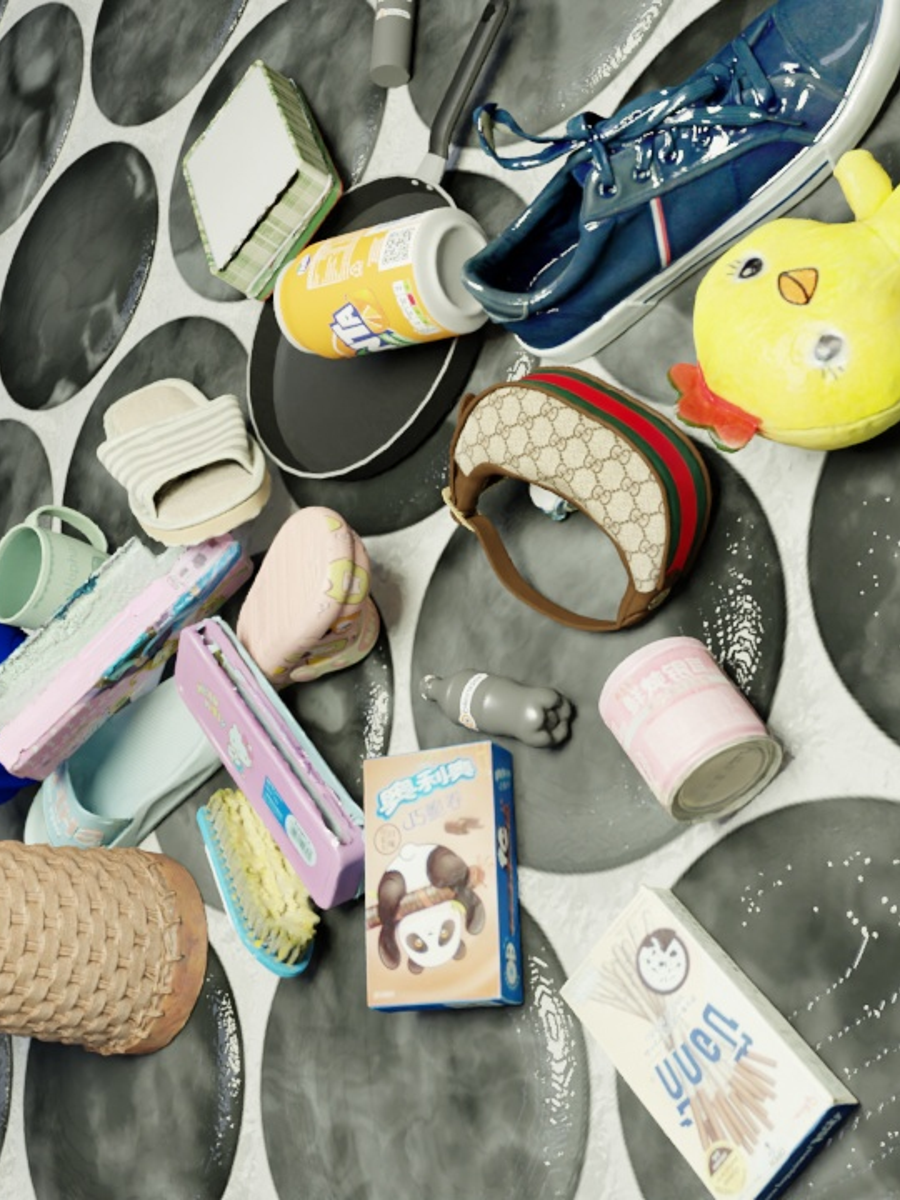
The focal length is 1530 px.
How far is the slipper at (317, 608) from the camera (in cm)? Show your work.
Opposite edges: (307, 507), (307, 682)
Real span parallel to the image plane ≈ 11.8 cm
Span in pixels = 682 - 507 = 175 px
Distance = focal length * real span / span in pixels = 1530 * 11.8 / 175 = 103.2 cm
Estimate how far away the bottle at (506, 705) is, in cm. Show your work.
Opposite edges: (421, 687), (570, 724)
Real span parallel to the image plane ≈ 9.3 cm
Span in pixels = sqrt((570 - 421)^2 + (724 - 687)^2) = 154 px
Distance = focal length * real span / span in pixels = 1530 * 9.3 / 154 = 92.4 cm
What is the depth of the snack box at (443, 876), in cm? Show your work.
Opposite edges: (438, 748), (450, 1008)
Real span parallel to the image plane ≈ 15.4 cm
Span in pixels = sqrt((450 - 438)^2 + (1008 - 748)^2) = 260 px
Distance = focal length * real span / span in pixels = 1530 * 15.4 / 260 = 90.6 cm
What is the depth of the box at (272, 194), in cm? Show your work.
Opposite edges: (313, 118), (207, 266)
Real span parallel to the image plane ≈ 14.2 cm
Span in pixels = sqrt((313 - 207)^2 + (266 - 118)^2) = 182 px
Distance = focal length * real span / span in pixels = 1530 * 14.2 / 182 = 119.4 cm
